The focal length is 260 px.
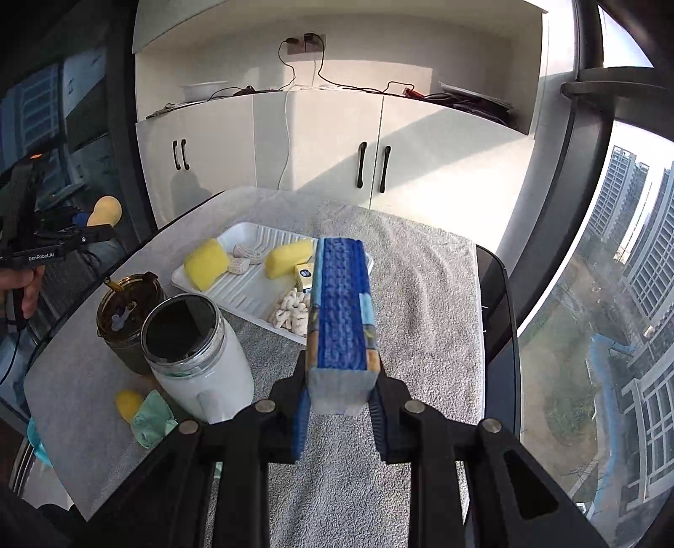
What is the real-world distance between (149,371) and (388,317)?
31.0cm

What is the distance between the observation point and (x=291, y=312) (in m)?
0.289

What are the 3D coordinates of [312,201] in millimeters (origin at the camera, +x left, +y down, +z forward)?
(64, -229, 619)

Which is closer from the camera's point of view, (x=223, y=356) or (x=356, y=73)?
(x=223, y=356)

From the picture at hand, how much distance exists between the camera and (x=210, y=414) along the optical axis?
0.539ft

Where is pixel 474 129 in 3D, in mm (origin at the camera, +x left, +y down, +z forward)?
(-320, -379, 451)

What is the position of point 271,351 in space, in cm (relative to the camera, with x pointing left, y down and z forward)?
(8.1, 7.2, 30.2)

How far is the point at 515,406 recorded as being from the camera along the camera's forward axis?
0.257 metres

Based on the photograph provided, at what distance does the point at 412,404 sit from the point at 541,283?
0.699m

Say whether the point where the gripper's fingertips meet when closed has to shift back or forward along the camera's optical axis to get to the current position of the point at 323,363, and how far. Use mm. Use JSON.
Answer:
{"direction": "back", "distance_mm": 46}

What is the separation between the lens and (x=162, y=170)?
2.856ft

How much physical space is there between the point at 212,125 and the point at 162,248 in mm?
519

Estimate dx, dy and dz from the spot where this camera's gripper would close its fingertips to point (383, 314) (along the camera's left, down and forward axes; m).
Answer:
(-0.063, -0.006, 0.229)

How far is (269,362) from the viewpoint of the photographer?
0.290 m

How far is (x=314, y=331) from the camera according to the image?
9.1 centimetres

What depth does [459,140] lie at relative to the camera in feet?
1.588

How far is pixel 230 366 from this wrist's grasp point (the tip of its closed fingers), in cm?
11.3

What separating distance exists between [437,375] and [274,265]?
26.3 centimetres

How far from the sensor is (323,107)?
21.39 inches

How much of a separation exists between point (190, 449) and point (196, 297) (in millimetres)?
167

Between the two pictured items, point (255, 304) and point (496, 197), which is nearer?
point (255, 304)

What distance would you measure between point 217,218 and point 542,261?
2.685 feet

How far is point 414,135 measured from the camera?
0.521 m

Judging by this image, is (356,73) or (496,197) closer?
(496,197)

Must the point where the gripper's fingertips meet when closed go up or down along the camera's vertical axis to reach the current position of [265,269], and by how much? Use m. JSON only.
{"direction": "up", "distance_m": 0.072}

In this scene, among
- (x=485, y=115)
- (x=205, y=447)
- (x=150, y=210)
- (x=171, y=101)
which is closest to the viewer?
(x=205, y=447)

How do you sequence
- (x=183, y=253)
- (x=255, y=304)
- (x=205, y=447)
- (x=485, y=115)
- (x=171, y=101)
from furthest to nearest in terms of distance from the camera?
1. (x=171, y=101)
2. (x=485, y=115)
3. (x=183, y=253)
4. (x=255, y=304)
5. (x=205, y=447)
